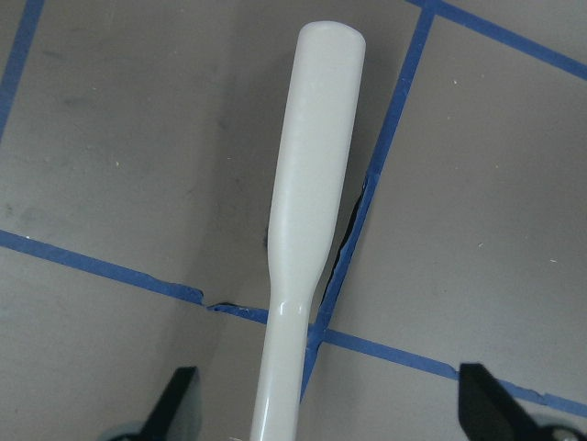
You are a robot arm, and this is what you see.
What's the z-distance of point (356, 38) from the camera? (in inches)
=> 9.1 inches
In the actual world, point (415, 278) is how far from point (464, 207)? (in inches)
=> 2.4 inches
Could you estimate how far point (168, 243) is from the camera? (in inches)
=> 11.1 inches
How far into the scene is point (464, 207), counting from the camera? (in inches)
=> 11.9 inches
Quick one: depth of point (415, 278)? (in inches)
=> 12.0 inches
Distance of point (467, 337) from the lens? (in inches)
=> 12.3 inches
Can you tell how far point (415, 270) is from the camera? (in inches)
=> 11.9 inches
